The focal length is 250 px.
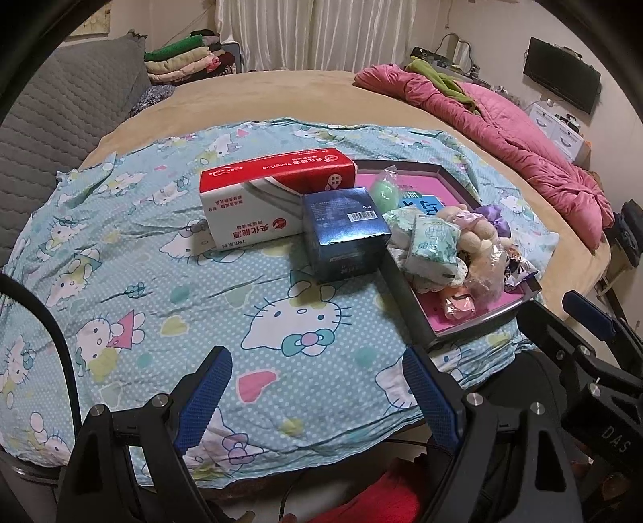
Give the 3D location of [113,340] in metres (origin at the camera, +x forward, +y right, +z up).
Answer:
(0.190, -0.219, -0.063)

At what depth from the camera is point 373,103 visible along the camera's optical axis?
0.738 meters

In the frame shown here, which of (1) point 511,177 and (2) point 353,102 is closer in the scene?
(1) point 511,177

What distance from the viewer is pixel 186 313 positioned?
0.747ft

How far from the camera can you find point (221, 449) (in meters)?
0.165

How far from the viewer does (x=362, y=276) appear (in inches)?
11.06

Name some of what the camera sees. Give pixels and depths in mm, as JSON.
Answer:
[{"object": "cartoon sheet", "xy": [133, 258], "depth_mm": 261}]

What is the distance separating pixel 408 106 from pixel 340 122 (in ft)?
1.615

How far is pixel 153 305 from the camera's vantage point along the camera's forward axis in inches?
8.80

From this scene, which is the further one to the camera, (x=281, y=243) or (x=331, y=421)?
(x=281, y=243)

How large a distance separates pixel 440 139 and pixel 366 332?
0.665 m

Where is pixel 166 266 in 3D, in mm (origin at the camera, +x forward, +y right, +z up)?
(256, -183, 18)

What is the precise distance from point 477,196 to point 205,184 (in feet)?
1.448

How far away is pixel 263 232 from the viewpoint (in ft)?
0.920

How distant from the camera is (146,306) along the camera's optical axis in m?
0.221

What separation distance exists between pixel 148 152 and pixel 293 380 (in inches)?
24.38

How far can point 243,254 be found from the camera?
0.917 ft

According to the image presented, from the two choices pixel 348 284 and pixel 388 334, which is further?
pixel 348 284
